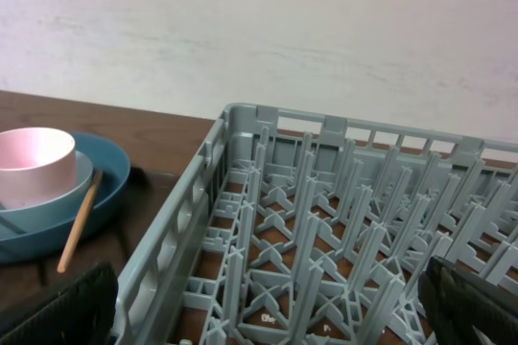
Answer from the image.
After going 10 centimeters forward, am I still short of the pink-white cup?
(1) No (2) Yes
-> 2
How far sideways must you move the gripper to be aligned with the pink-white cup?
(1) right 23.2 centimeters (2) left 23.2 centimeters
-> 2
